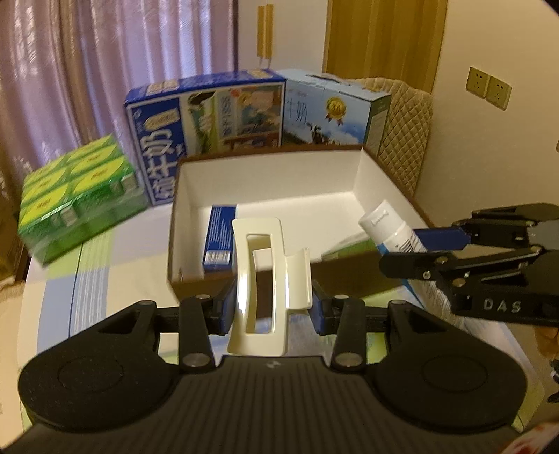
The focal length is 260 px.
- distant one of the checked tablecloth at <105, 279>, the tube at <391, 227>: the checked tablecloth
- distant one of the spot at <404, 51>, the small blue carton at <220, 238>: the spot at <404, 51>
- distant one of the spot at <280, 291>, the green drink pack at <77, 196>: the green drink pack at <77, 196>
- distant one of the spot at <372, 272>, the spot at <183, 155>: the spot at <183, 155>
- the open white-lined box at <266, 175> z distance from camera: 18 inches
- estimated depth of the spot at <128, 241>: 17 inches
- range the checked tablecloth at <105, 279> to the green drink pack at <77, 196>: 6 inches
